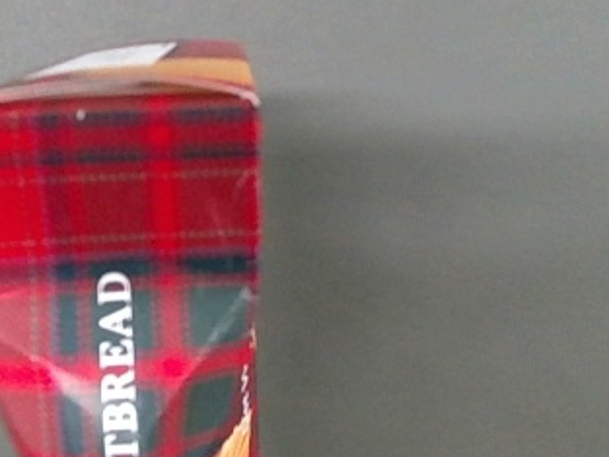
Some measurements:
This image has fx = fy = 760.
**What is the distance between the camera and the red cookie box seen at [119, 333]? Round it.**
Approximately 0.09 meters.

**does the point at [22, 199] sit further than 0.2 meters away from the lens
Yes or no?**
no

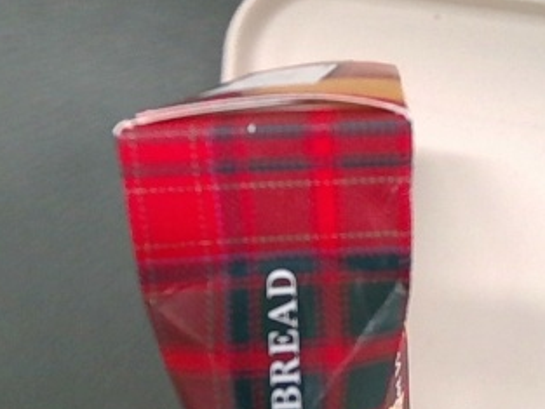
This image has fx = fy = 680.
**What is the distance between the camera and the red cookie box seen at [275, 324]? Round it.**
Approximately 0.09 meters.

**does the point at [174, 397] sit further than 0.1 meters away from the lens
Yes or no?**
yes

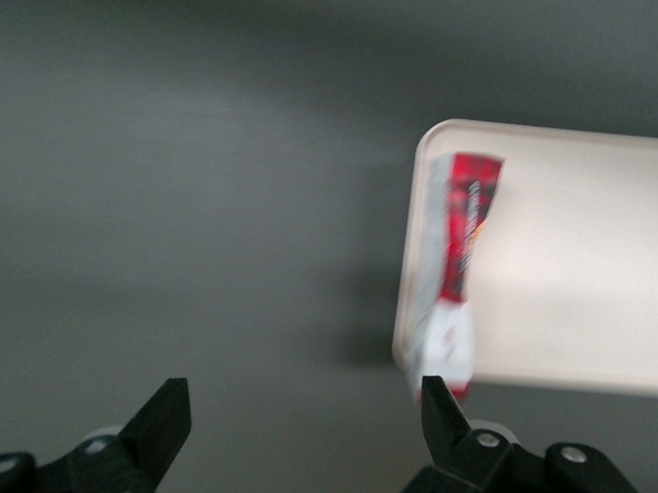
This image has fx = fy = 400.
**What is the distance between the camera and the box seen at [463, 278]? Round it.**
Approximately 0.33 meters.

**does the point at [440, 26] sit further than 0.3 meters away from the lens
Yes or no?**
yes

